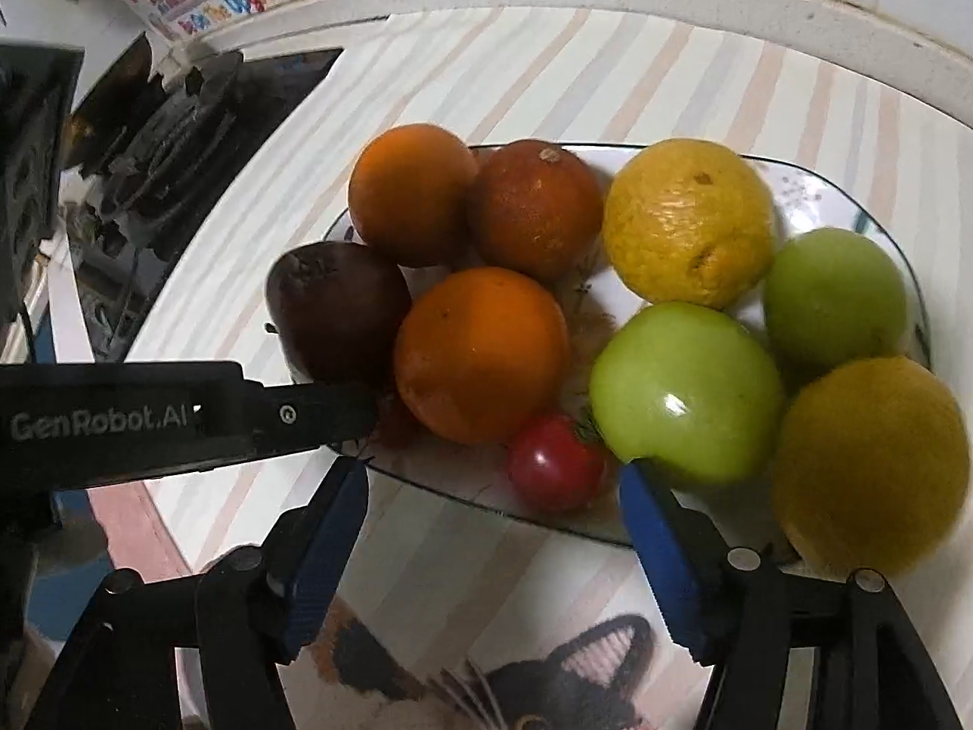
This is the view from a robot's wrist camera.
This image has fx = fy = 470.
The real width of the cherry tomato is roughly 31 millimeters.
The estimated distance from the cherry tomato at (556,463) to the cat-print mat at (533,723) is 113 millimeters.
